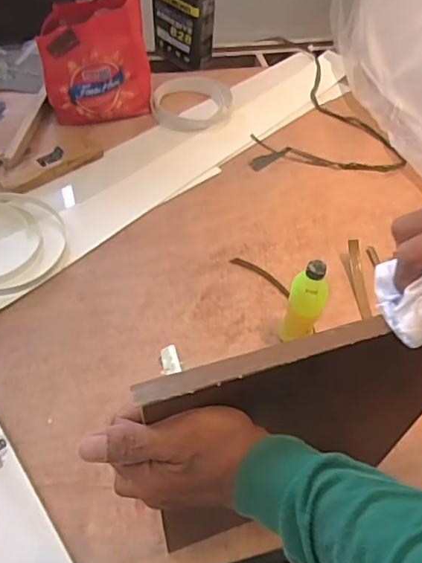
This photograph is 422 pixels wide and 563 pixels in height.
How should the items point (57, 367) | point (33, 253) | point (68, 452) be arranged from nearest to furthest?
point (68, 452) < point (57, 367) < point (33, 253)

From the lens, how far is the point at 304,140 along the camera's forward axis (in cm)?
133.9

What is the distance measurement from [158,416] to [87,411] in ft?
1.799

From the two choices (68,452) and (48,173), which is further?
(48,173)

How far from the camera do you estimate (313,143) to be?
1340 mm

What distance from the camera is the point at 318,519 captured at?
0.310 meters

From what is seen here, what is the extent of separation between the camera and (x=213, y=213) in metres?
1.148

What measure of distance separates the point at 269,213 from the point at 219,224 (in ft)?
0.397

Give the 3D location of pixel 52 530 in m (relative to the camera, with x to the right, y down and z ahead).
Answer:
(-0.214, 0.340, 0.758)

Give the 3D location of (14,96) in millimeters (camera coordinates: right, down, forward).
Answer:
(-508, -487, 1385)

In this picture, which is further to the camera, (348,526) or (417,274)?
(417,274)

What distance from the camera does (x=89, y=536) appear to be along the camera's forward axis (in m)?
0.773

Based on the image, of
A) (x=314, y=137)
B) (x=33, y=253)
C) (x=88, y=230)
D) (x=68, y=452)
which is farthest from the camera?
(x=314, y=137)

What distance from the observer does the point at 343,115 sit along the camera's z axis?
1.419 m

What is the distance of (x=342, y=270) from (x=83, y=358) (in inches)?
20.94

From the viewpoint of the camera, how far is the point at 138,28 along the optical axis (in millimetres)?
1219

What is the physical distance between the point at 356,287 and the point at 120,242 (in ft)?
1.605

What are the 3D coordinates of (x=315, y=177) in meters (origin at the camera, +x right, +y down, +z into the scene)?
(0.258, -0.256, 1.246)

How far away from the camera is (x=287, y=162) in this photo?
1.269m

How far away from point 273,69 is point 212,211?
63.3 centimetres

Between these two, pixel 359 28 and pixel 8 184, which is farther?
pixel 359 28

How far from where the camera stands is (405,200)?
121.5 centimetres

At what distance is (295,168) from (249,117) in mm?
228
